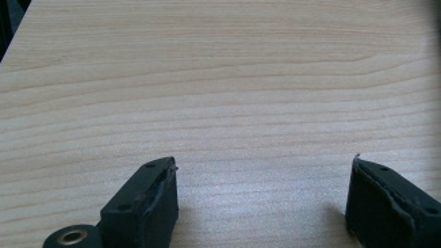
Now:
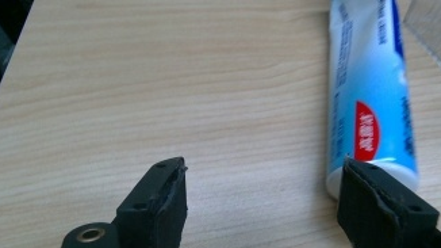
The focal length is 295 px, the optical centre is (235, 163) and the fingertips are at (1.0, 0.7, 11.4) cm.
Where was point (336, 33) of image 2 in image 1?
out of view
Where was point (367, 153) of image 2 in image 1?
out of view
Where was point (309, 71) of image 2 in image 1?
[415, 68]
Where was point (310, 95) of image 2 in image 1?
[422, 102]
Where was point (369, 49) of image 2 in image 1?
out of view
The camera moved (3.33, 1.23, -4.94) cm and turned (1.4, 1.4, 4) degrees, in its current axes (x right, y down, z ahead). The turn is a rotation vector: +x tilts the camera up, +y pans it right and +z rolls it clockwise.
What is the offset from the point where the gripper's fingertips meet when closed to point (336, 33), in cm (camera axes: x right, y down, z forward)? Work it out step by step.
In image 1: out of view, so can't triangulate
Estimated depth ≈ 19.7 cm
Right of the camera = (x - centre x) × depth / focal length = (336 - 235) × 19.7 / 295 = 6.7 cm
Down from the camera = (y - centre y) × depth / focal length = (33 - 163) × 19.7 / 295 = -8.7 cm
From the fingertips = (right, down, depth) - fingertips = (6.7, -8.7, 19.7) - (1.0, 0.7, 11.4) = (5.7, -9.4, 8.3) cm
Is that point where the fingertips would close? no
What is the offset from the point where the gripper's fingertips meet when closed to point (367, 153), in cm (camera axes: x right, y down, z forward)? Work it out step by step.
In image 1: out of view, so can't triangulate
Estimated depth ≈ 12.0 cm
Right of the camera = (x - centre x) × depth / focal length = (367 - 235) × 12.0 / 295 = 5.4 cm
Down from the camera = (y - centre y) × depth / focal length = (153 - 163) × 12.0 / 295 = -0.4 cm
From the fingertips = (right, down, depth) - fingertips = (5.4, -0.4, 12.0) - (1.0, 0.7, 11.4) = (4.4, -1.1, 0.6) cm
Is that point where the fingertips would close? maybe
